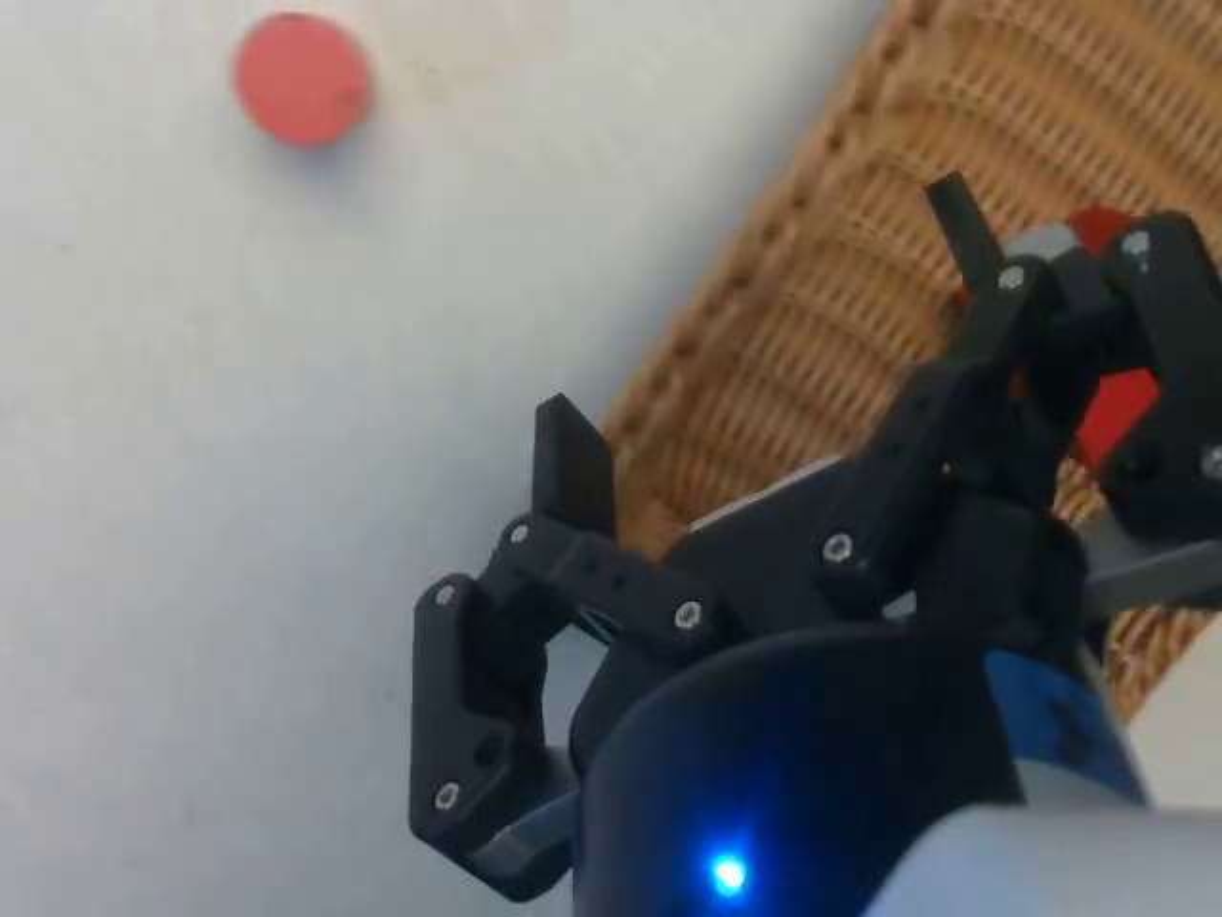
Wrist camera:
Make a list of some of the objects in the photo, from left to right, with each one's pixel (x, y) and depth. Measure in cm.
red object: [304, 81], 31.3 cm
wicker basket: [842, 279], 35.6 cm

